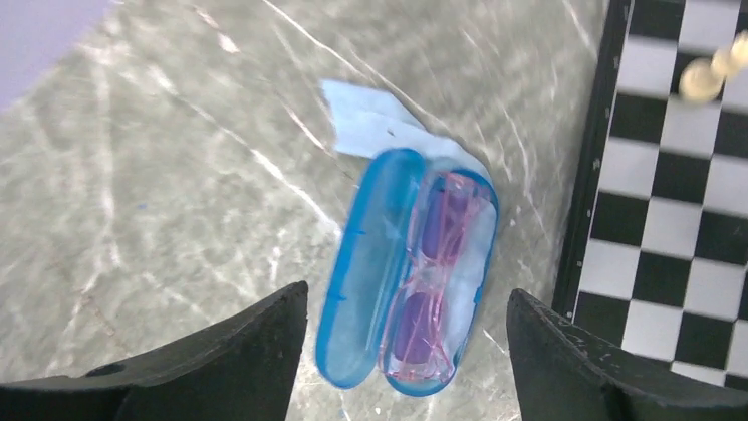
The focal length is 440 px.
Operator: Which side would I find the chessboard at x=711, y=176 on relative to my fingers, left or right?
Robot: right
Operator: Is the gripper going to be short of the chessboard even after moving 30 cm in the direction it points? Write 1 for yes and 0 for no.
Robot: 0
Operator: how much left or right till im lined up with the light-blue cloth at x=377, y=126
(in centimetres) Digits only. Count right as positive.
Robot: -3.1
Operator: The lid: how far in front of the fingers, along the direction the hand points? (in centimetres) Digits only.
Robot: 8.6
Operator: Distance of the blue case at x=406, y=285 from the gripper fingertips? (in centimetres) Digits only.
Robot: 16.2
